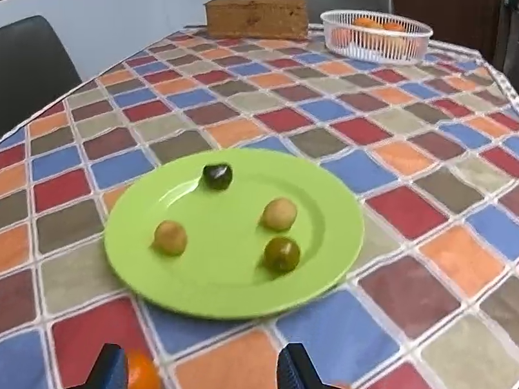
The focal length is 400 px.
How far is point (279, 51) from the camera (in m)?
0.786
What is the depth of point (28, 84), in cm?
102.7
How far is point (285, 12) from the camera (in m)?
0.822
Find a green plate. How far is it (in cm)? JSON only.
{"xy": [220, 280], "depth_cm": 29.9}
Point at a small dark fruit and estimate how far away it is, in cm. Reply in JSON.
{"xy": [216, 175], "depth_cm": 37.6}
